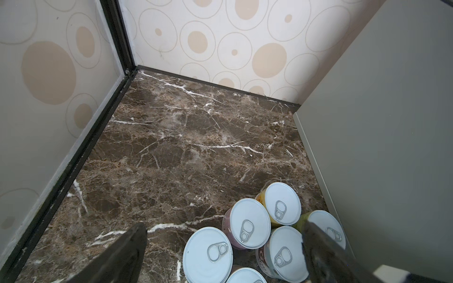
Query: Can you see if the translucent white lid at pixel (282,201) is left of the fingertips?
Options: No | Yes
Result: No
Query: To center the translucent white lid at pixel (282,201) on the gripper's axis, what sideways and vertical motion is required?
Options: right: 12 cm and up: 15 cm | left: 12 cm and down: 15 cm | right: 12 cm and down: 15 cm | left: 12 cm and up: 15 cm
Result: right: 12 cm and down: 15 cm
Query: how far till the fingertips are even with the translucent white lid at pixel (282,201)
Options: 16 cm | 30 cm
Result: 16 cm
